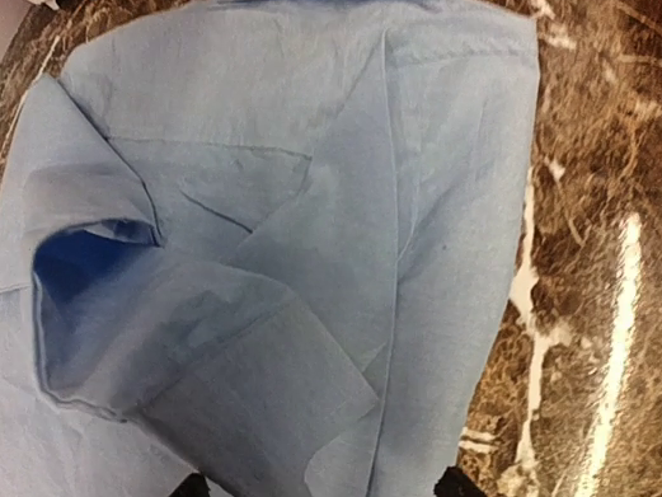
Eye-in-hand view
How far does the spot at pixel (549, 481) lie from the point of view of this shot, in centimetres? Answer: ~15.0 centimetres
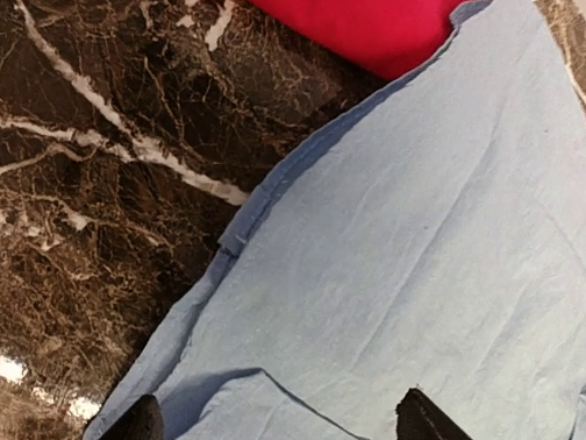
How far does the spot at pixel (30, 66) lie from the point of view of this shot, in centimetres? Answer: ~12.8 centimetres
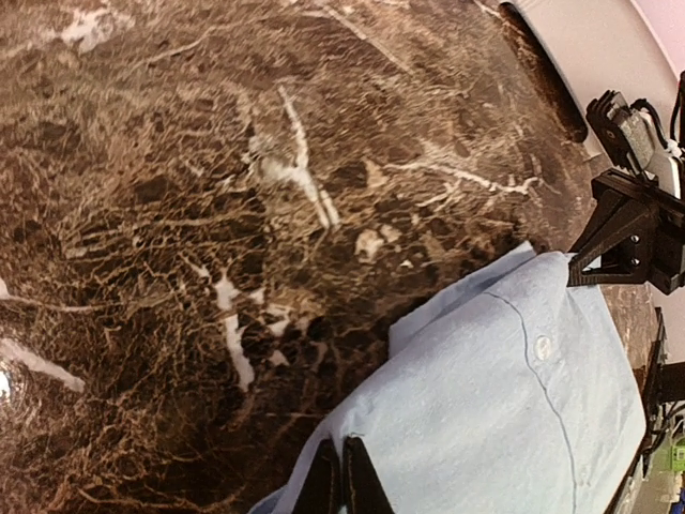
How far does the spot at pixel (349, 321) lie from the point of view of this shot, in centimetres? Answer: ~14.4 centimetres
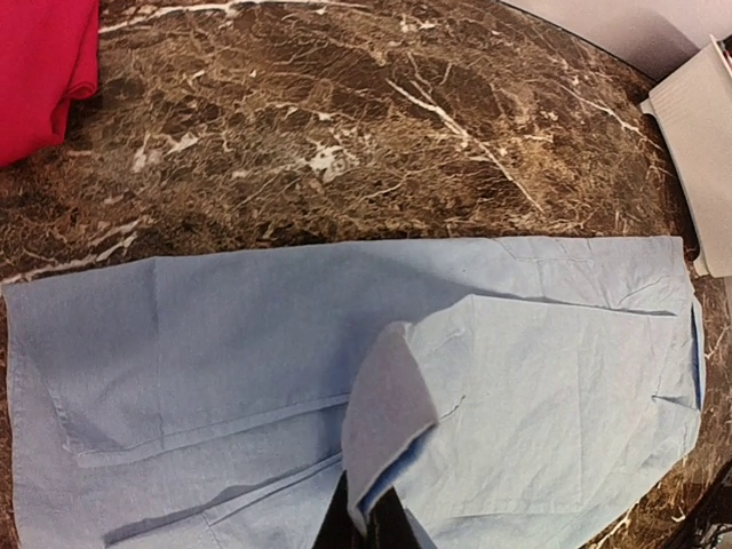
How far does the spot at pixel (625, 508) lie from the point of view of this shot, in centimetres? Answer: ~27.0 centimetres
